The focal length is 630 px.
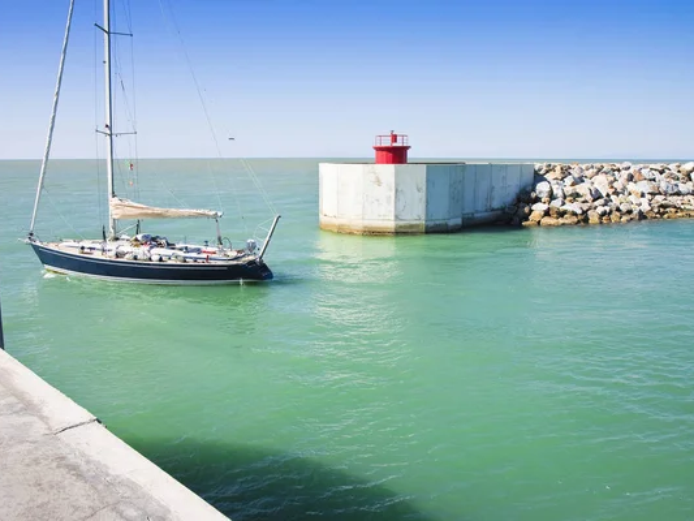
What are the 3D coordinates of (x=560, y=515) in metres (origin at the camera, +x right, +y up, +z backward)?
(2.93, -3.49, -8.70)

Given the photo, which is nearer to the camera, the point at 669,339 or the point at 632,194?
the point at 669,339

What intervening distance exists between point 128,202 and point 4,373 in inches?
769

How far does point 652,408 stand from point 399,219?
23762 millimetres

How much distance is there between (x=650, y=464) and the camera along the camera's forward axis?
32.9 ft

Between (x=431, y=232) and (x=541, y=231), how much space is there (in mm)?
7075

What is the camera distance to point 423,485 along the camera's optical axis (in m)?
9.42

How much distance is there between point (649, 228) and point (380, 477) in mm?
33979

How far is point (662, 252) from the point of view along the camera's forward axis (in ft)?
98.0

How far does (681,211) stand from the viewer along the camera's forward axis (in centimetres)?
4358

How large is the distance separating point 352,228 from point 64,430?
1249 inches

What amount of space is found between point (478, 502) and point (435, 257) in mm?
20415

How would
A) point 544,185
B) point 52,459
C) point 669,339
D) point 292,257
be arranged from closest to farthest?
point 52,459 < point 669,339 < point 292,257 < point 544,185

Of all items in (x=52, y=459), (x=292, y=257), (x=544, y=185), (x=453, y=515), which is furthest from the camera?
(x=544, y=185)

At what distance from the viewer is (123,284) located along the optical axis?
23.2 m

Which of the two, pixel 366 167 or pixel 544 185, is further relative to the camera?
pixel 544 185

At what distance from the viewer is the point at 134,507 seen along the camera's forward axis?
12.1 ft

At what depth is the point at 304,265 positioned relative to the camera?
90.4 ft

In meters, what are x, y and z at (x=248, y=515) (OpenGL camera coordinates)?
(-1.36, -3.49, -8.59)

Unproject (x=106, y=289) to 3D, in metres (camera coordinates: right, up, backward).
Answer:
(-8.75, -1.06, -22.61)

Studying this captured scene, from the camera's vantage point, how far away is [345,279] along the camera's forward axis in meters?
24.5

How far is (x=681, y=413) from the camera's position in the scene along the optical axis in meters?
11.8
